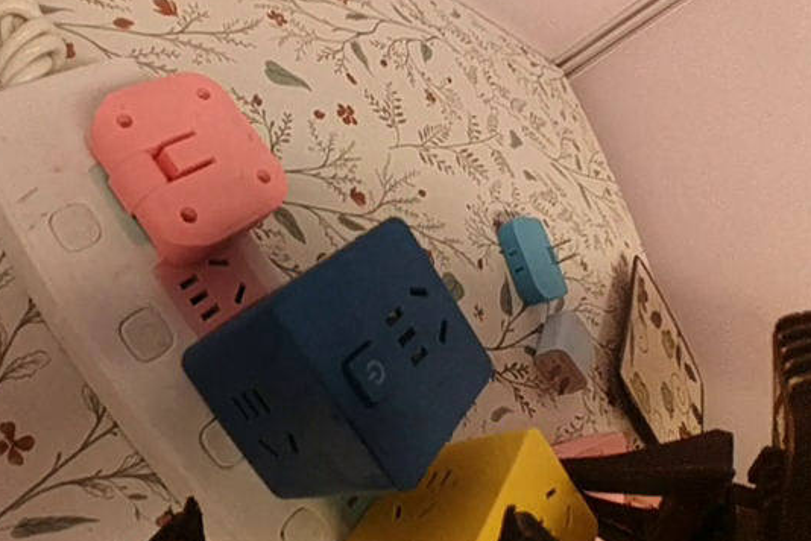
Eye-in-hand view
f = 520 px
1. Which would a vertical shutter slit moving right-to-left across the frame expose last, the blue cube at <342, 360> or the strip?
the strip
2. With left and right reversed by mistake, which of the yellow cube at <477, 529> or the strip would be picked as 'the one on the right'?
the strip
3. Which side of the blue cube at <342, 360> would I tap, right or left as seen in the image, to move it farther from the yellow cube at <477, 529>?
right
